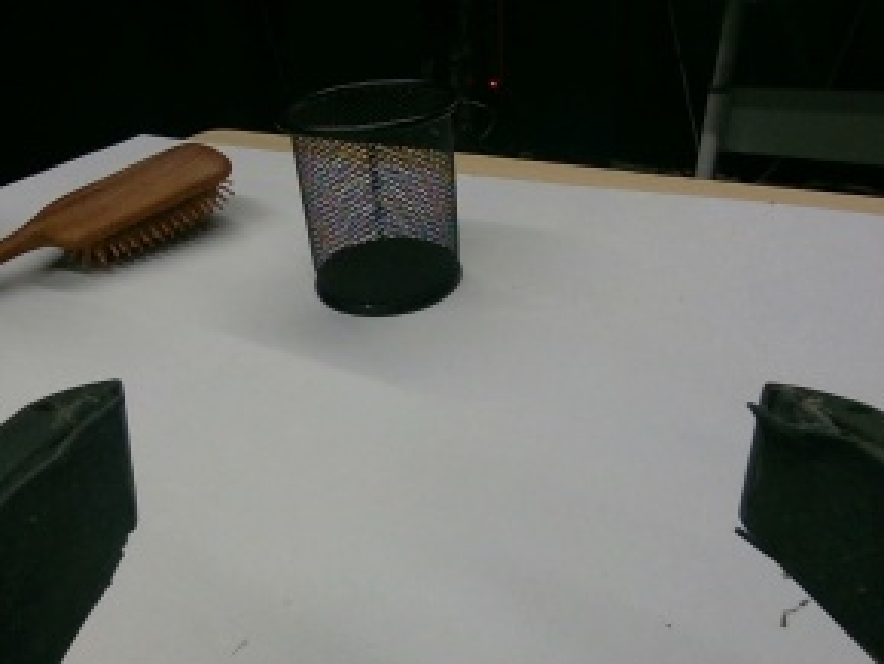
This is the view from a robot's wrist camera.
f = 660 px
For the cup, the width is 0.08 m.
Seen from the camera, the cup lies at a depth of 0.31 m.
Measured from the camera, the hairbrush is 0.41 m away.
